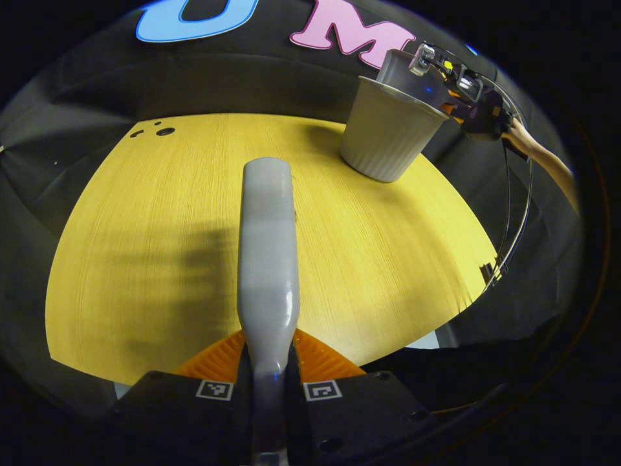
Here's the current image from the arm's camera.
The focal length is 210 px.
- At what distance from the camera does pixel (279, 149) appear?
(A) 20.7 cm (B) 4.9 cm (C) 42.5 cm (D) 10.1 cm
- C
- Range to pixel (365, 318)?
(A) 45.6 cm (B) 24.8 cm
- B
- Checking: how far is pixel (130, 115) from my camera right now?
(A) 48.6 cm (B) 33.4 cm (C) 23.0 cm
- B
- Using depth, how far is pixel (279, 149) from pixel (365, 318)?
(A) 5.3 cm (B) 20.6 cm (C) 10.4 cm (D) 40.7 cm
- D
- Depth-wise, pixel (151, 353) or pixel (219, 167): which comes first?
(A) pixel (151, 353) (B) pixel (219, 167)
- A
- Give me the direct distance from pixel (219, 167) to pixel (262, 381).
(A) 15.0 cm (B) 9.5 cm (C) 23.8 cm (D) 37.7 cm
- D
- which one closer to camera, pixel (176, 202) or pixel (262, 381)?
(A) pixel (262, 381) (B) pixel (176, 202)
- A
